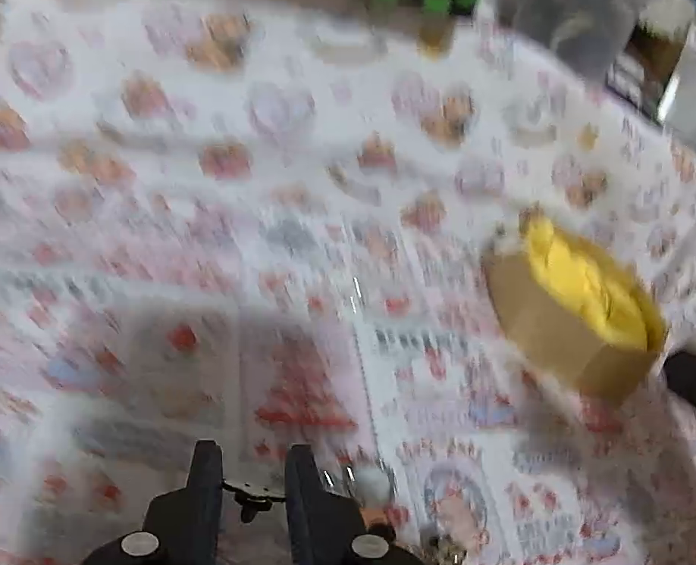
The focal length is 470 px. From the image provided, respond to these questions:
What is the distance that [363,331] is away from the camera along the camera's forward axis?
0.219m

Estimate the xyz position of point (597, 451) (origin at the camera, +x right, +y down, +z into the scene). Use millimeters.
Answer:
(137, 82, 210)

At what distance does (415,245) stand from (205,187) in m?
0.134

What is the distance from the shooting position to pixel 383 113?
0.821 ft

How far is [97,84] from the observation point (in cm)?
20.2

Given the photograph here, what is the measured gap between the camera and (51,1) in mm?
167

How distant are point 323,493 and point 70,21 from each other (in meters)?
0.237

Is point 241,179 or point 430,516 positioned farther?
point 241,179

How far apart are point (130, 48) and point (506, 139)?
223mm

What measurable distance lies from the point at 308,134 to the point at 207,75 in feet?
0.210

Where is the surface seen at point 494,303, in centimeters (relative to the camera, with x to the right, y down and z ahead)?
(9.1, 1.1, 27.8)

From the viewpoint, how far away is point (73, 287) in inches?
6.82

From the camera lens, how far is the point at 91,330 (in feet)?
0.526

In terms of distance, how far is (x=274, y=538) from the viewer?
5.11 inches

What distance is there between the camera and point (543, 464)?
0.190 metres

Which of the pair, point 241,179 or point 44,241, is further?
point 241,179

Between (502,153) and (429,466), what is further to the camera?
(502,153)
